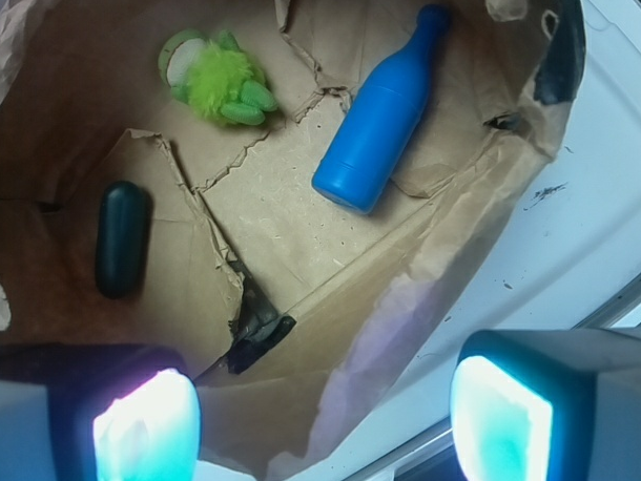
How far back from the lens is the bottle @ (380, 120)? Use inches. 6.3 inches.
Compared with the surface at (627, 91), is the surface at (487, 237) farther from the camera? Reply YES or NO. NO.
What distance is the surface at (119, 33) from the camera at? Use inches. 7.3 inches.
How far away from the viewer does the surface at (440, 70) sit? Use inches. 7.2 inches.
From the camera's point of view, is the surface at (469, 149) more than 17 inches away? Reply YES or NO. NO.
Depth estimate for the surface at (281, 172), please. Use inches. 8.0 inches.
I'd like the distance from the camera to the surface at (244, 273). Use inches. 7.9 inches.
